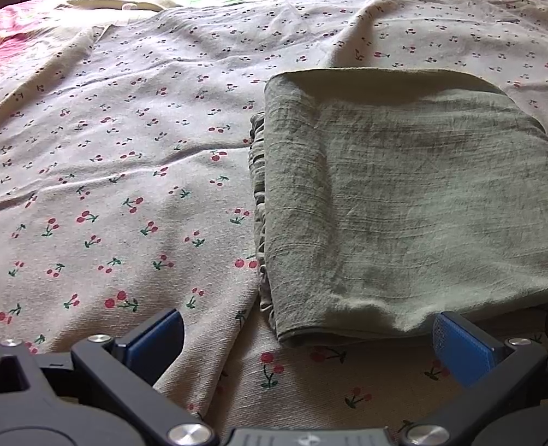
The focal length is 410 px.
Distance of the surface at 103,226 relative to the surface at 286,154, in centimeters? About 13.3 centimeters
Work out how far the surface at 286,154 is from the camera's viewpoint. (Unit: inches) About 9.0 inches
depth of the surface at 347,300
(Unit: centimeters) About 17.2 centimeters
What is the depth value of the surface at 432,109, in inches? About 10.6 inches
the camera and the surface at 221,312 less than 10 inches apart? Yes
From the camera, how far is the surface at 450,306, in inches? About 6.6 inches
